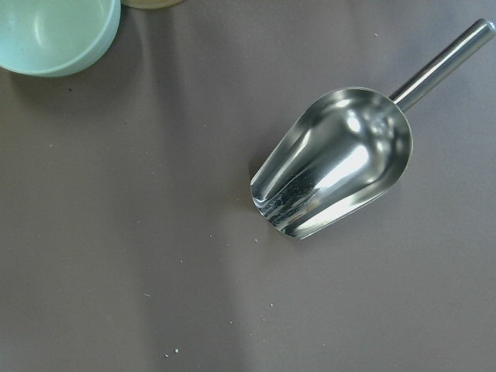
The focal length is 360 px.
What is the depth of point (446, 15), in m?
0.33
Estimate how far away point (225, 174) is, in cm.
34.2
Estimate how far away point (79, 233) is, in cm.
34.9
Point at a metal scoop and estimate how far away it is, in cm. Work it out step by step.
Location: (345, 151)
Edge pixels: (344, 88), (410, 150)
Size in the image = sqrt((410 - 344)**2 + (150 - 88)**2) = 91 px
Actual size ~ 7.5 cm
Depth = focal length * actual size / size in the image = 360 * 7.5 / 91 = 29.7 cm
